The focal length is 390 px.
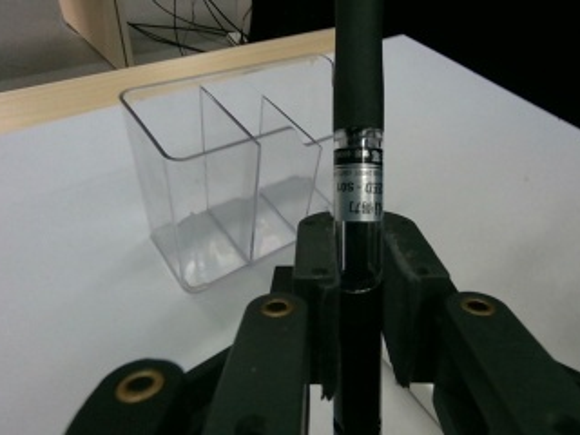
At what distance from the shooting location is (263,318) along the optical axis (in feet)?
0.224

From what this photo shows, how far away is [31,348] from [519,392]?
229 mm

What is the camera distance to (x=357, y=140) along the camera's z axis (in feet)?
0.242

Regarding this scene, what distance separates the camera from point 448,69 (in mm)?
505

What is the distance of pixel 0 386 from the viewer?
193 mm

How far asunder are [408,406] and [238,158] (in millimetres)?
155

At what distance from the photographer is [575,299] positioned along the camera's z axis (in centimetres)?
26.4

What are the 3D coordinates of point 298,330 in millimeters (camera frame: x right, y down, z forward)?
(1, 18, 64)

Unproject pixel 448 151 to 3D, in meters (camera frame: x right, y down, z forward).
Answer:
(0.156, -0.065, 0.375)

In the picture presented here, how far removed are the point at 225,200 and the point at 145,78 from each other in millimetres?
307

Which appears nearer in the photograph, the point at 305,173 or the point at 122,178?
the point at 305,173

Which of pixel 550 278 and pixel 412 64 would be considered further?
pixel 412 64

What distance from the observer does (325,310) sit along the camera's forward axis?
0.073 meters

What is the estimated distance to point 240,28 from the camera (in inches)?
76.89

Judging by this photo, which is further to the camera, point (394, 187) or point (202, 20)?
point (202, 20)

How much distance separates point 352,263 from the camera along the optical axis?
0.085 meters

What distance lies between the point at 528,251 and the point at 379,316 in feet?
0.874
